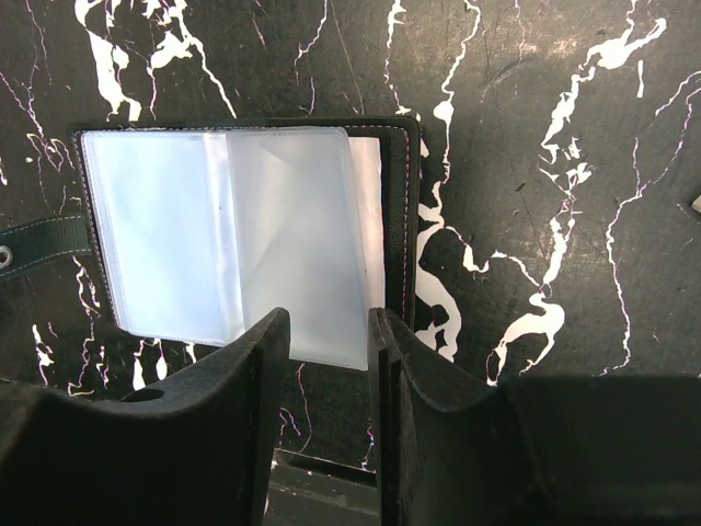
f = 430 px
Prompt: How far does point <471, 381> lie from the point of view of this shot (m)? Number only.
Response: 0.082

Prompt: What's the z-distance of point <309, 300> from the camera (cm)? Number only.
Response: 18.0

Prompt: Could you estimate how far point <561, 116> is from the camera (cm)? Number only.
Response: 14.9

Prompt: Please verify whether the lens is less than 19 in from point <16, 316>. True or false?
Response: true

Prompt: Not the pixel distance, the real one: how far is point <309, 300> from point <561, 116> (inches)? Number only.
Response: 4.6

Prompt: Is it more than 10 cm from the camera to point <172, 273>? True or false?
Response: true

